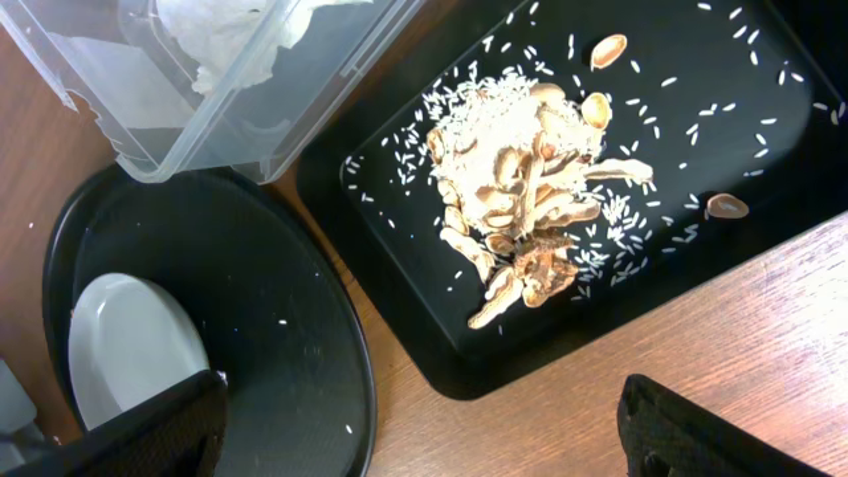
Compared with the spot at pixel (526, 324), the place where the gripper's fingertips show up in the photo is lower.
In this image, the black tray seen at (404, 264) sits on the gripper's left.
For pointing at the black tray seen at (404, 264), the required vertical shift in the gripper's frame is down.
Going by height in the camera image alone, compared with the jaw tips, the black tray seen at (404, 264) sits higher.
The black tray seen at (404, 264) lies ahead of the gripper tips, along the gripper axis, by 19.4 cm.
